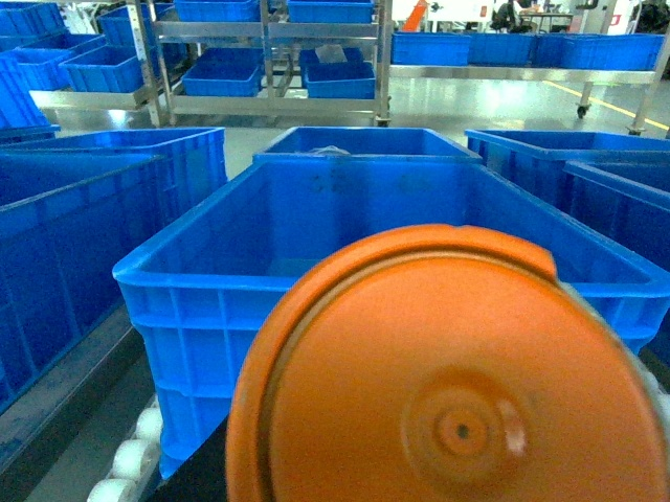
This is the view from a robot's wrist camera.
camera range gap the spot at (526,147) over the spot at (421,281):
61 cm
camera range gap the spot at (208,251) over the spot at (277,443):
29 cm
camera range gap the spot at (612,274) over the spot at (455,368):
20 cm
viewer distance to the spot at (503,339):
8 cm
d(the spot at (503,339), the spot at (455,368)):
1 cm
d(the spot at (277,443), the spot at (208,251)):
31 cm
